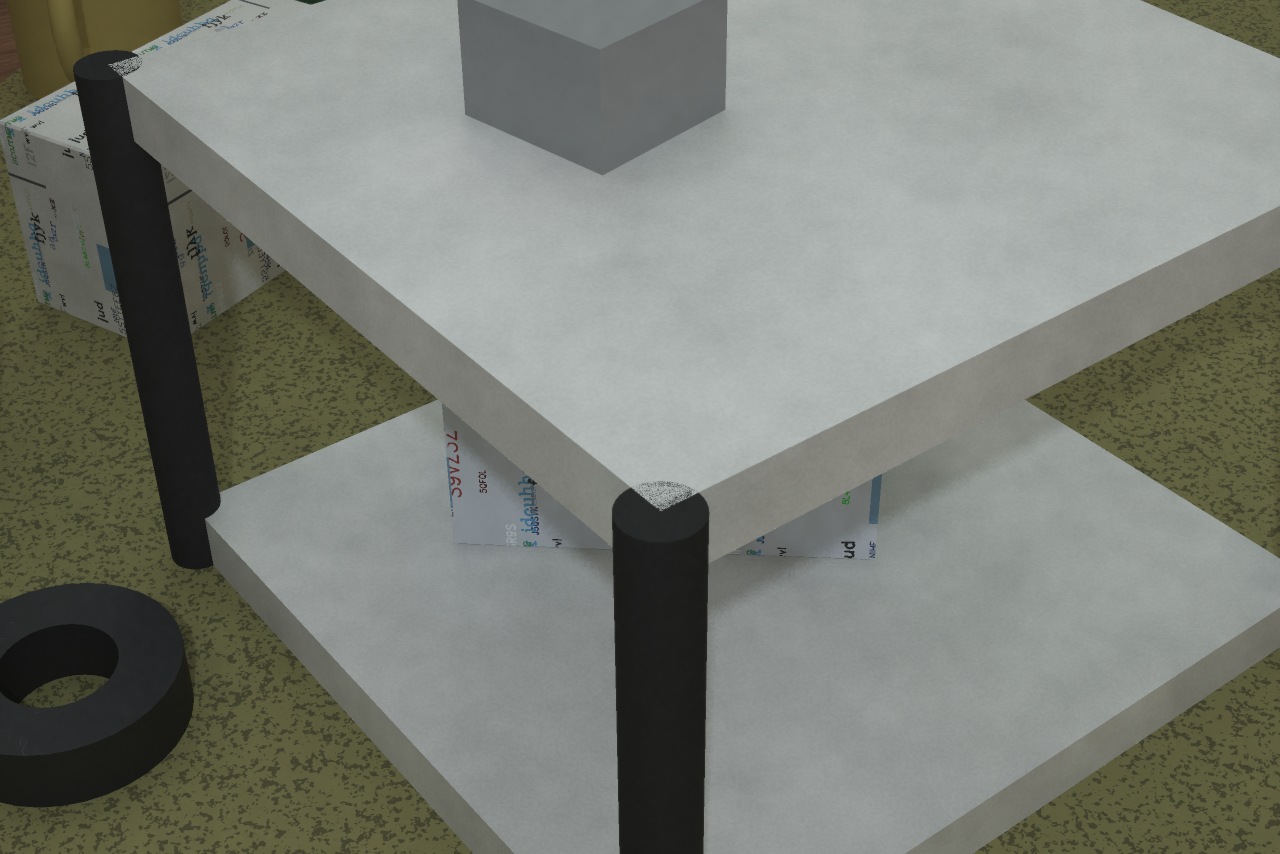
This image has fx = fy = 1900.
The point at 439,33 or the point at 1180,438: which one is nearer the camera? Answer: point at 439,33
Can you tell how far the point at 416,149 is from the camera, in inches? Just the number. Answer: 17.3
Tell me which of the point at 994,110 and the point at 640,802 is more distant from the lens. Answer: point at 994,110
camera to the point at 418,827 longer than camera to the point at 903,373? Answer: yes
